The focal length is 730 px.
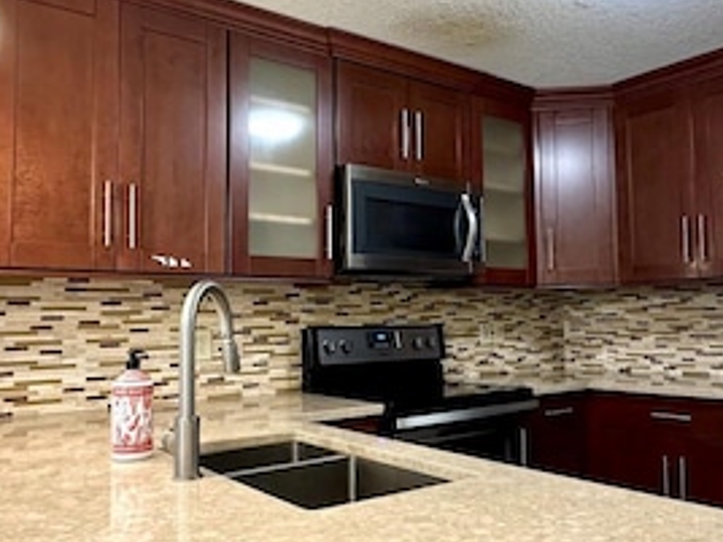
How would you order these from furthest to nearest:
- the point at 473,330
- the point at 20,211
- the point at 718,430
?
the point at 473,330 > the point at 718,430 > the point at 20,211

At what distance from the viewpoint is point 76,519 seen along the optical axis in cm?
112

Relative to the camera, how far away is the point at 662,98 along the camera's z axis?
3159 mm

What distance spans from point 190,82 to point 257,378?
114 cm

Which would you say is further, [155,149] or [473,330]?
[473,330]

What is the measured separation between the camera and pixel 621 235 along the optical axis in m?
3.27

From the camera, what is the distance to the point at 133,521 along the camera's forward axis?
3.59 ft

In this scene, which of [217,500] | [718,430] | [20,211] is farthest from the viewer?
[718,430]

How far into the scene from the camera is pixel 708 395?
326 centimetres

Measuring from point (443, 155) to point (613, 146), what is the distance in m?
0.86

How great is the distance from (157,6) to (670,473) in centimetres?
267

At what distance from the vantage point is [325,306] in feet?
10.2

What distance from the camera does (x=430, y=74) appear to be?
10.1ft

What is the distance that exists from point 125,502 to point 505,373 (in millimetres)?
2720

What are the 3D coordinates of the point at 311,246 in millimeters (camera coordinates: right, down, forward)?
(-174, -89, 2723)

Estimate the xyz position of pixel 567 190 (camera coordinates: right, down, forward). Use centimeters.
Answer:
(99, -38, 340)

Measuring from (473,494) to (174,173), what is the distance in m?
1.63

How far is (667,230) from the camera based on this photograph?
3086 millimetres

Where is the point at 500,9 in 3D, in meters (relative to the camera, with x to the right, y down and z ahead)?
(0.50, -0.92, 2.55)

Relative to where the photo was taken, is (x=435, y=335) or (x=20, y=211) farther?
(x=435, y=335)

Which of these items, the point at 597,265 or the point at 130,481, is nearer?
the point at 130,481

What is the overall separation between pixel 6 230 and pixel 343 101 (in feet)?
4.20

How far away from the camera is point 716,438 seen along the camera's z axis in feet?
9.33
